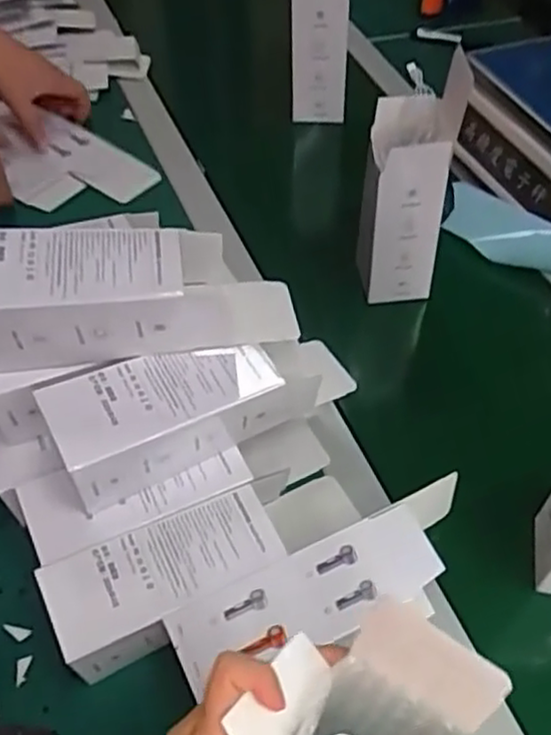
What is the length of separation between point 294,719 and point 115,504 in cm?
25.7

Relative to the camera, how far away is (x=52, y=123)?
95.7 cm

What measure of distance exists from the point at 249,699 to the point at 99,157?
0.72m

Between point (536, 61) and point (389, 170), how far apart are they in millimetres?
325

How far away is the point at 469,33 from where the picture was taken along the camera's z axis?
112.9 cm

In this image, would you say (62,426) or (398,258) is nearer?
(62,426)

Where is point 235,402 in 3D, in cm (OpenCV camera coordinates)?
(-2.7, 2.6, 51.3)

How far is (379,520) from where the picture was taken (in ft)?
1.69

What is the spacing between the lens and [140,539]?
0.52m

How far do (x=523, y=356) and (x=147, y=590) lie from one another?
0.59 m

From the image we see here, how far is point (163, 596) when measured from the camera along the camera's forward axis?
49.8cm

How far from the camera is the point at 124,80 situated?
1040mm

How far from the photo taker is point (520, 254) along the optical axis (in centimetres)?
80.7

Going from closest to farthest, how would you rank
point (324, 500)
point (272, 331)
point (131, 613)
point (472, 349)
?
point (131, 613)
point (272, 331)
point (324, 500)
point (472, 349)

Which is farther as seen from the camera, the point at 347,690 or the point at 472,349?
the point at 472,349

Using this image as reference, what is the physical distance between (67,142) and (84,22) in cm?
30.2

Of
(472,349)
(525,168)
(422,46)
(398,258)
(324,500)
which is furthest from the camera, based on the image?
(422,46)

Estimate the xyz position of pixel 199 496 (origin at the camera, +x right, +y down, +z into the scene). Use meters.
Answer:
(-0.056, 0.098, 0.538)

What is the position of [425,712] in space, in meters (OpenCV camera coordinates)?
(0.072, 0.167, 0.322)

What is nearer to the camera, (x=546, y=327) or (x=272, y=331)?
(x=272, y=331)

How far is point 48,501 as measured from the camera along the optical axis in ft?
1.81

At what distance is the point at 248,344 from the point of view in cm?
55.0

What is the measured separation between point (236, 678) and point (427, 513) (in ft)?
0.89
